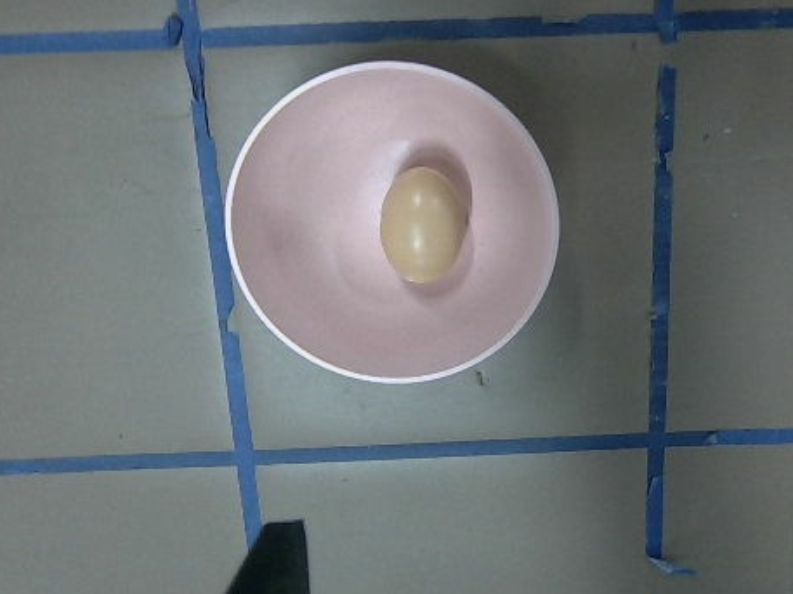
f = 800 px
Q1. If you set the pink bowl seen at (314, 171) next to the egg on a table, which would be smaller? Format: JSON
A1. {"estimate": "egg"}

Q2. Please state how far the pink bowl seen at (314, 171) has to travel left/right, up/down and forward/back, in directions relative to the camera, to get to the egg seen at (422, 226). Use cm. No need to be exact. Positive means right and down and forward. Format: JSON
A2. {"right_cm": 6, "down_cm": 3, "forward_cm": -2}

